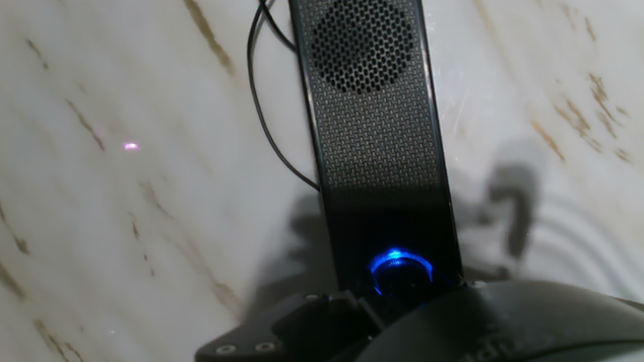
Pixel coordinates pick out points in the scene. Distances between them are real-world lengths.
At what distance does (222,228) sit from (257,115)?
7.0 cm

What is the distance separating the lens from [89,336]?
30.0cm

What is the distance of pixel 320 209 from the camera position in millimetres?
281

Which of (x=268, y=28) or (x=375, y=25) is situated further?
(x=268, y=28)

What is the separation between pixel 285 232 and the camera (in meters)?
0.284

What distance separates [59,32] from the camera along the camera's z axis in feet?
0.951

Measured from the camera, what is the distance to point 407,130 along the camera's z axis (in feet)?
0.692

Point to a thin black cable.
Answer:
(261, 110)

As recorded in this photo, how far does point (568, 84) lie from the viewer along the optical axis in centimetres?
26.2

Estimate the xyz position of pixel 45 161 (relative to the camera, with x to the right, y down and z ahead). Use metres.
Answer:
(-0.167, -0.012, 0.296)

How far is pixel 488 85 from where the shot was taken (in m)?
0.266

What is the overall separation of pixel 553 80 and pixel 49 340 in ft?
1.085

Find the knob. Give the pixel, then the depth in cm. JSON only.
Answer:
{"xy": [400, 271], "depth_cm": 21.0}

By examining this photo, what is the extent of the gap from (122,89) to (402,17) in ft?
0.562

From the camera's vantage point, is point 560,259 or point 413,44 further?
point 560,259

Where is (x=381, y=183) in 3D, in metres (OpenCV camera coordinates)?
(0.025, 0.001, 0.214)

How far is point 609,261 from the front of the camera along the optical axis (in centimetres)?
26.6

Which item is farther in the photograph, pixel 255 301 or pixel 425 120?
pixel 255 301
